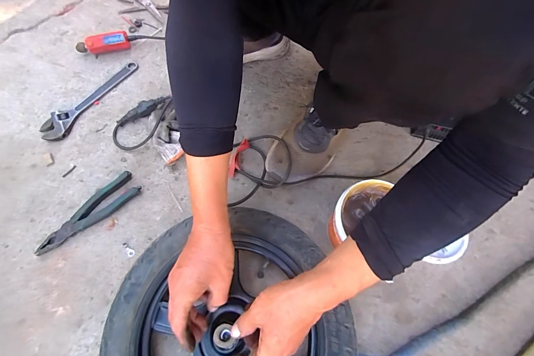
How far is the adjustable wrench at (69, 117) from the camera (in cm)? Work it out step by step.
Opposite edges: (47, 141), (130, 62)
Actual span parallel to the image plane ≈ 25.6 cm
Span in the image = √((130 − 47)² + (141 − 62)²) = 115 px
Focal length ≈ 280 px
Depth = focal length × actual span / span in the image = 280 × 25.6 / 115 = 62.3 cm
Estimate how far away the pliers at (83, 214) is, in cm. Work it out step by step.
Opposite edges: (37, 249), (130, 179)
Actual span parallel to the image plane ≈ 21.3 cm
Span in the image = √((130 − 37)² + (249 − 179)²) = 116 px
Depth = focal length × actual span / span in the image = 280 × 21.3 / 116 = 51.4 cm
